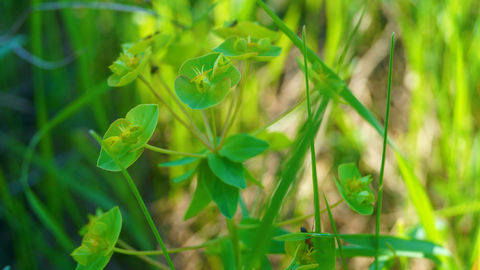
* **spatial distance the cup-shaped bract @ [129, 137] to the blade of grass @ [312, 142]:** 2 inches.
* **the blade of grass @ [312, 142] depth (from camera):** 4 inches.
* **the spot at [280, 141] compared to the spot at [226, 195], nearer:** The spot at [226, 195].
